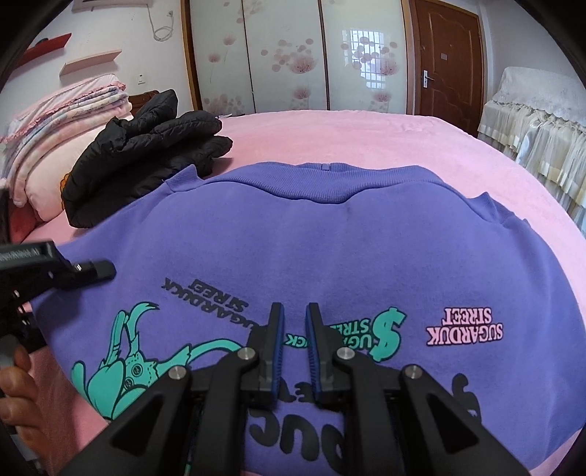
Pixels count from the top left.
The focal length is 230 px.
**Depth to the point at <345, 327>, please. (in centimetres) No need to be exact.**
Around 11 centimetres.

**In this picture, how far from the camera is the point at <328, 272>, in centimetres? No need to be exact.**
Around 14 centimetres.

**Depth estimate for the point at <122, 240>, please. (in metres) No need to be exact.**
Around 0.18 metres.

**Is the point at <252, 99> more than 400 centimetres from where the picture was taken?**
No.

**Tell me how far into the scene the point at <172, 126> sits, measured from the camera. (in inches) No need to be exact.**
Around 11 inches.

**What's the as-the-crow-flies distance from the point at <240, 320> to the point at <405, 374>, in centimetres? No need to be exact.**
Around 9 centimetres.

